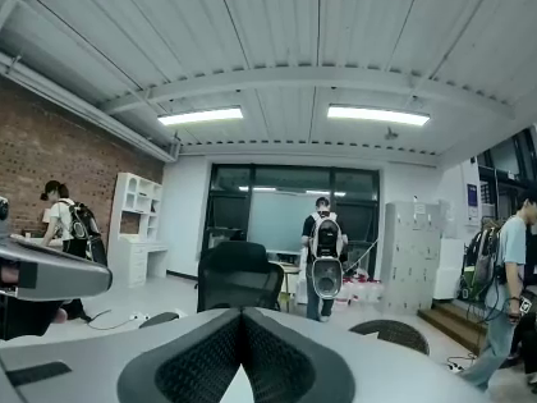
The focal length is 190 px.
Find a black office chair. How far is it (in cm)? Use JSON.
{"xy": [241, 276], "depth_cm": 108.8}
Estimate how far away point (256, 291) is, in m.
1.059
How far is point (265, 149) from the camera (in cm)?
364.7
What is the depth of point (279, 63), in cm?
172.2
